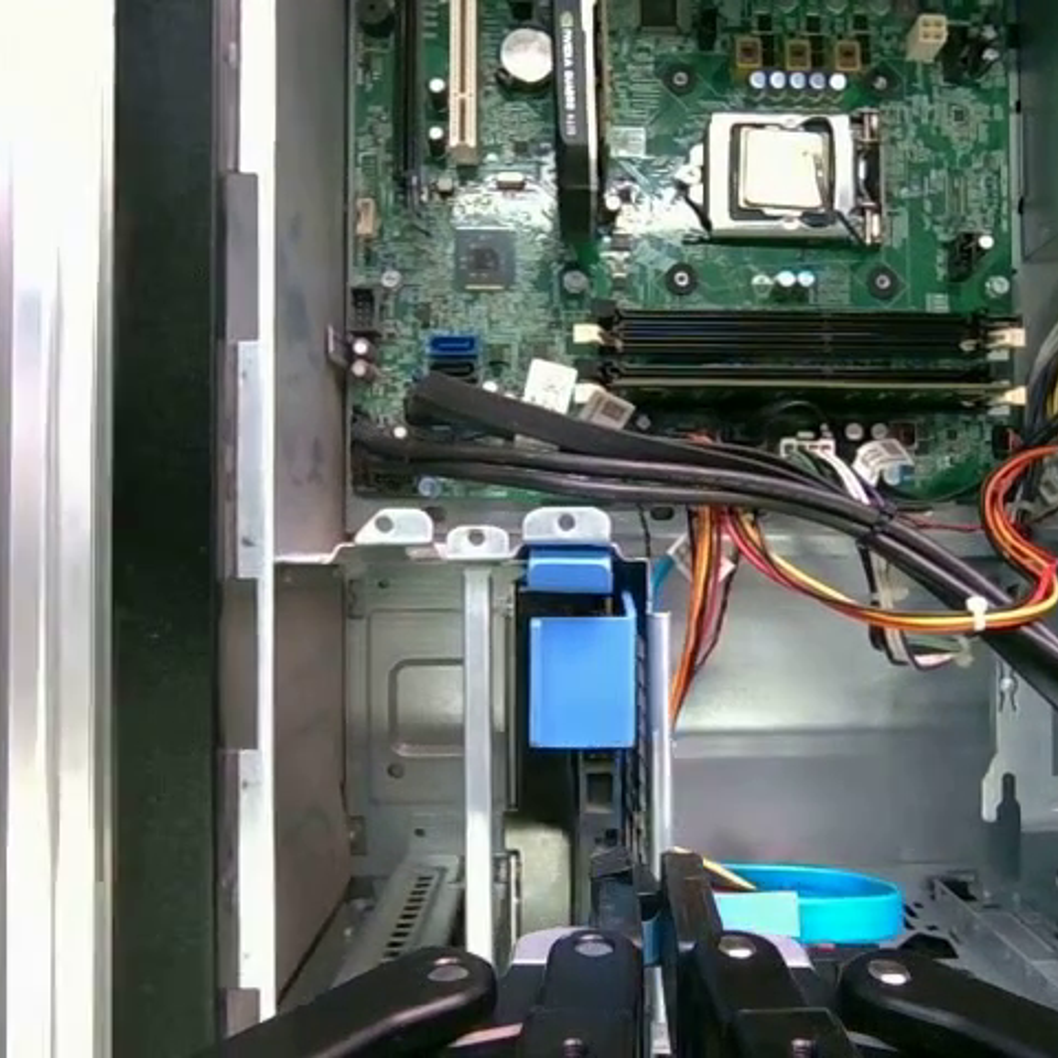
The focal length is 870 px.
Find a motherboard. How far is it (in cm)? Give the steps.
Location: (721, 219)
Endpoints: (351, 249), (1010, 249)
Span in the image = 1010 - 351 = 659 px
Real span: about 24.4 cm
Distance from the camera = focal length * real span / span in the image = 870 * 24.4 / 659 = 32.2 cm
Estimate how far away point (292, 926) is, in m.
0.239
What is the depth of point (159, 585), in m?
0.154
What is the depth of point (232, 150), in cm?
16.2
